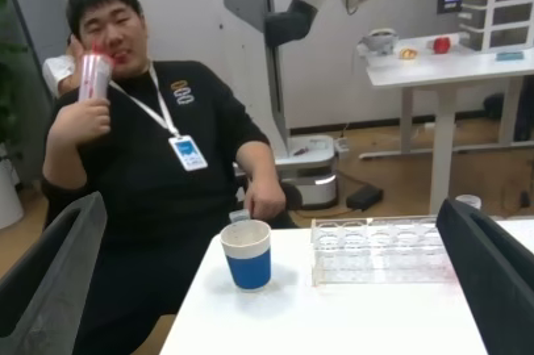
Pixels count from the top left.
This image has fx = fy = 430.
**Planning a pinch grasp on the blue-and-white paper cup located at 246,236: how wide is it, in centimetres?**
That'd be about 6.4 cm.

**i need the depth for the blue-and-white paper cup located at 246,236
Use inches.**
Depth: 25.8 in.

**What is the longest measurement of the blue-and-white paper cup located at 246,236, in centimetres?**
10.4 cm, roughly.

